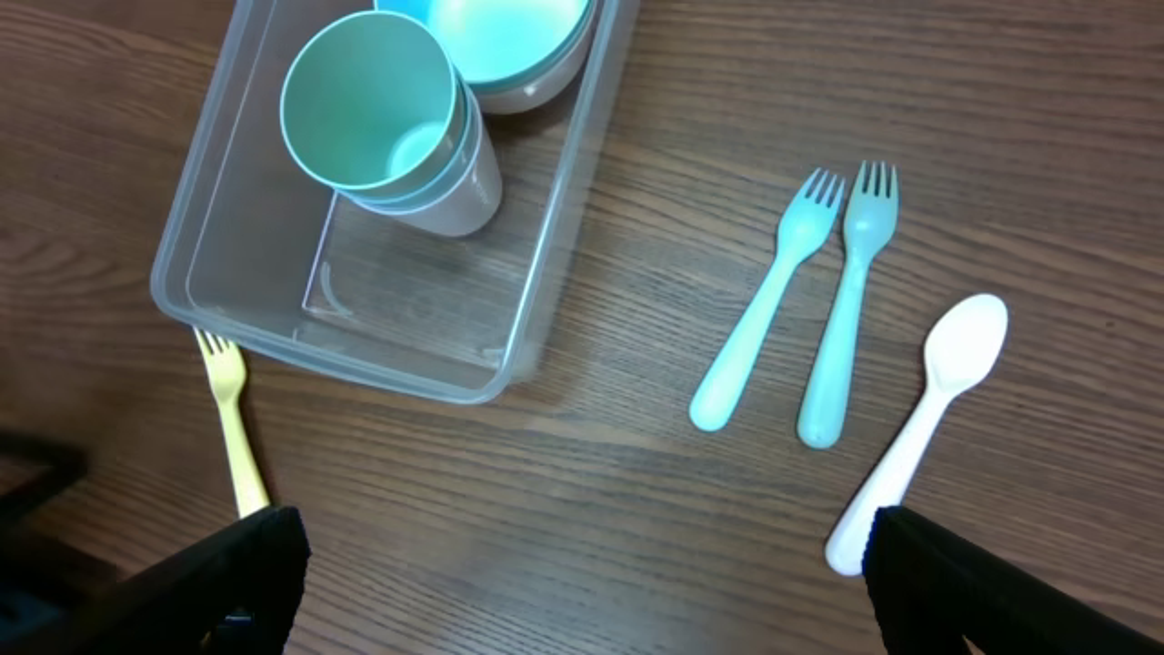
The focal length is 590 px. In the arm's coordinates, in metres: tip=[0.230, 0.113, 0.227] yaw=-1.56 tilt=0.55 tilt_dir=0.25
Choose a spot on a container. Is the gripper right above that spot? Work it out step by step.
Container: pixel (406, 310)
Going straight down, the gripper lands at: (641, 433)
Gap right in the picture ≈ -0.142 m
Gap up in the picture ≈ 0.071 m
Picture right, in the arm's axes = (cos(yaw), sin(yaw)) = (cos(-1.56), sin(-1.56)) = (0.011, -1.000)
Picture up, in the arm's axes = (-sin(yaw), cos(yaw)) = (1.000, 0.011)
Move = gap right * picture right + gap up * picture up = -0.142 * (0.011, -1.000) + 0.071 * (1.000, 0.011) = (0.069, 0.143) m
Goal = tip + move = (0.230, 0.113) + (0.069, 0.143) = (0.299, 0.256) m
Length of the move = sqrt(0.069^2 + 0.143^2) = 0.159 m
Lined up (within 0.02 m)? 0.159 >= 0.02, so no
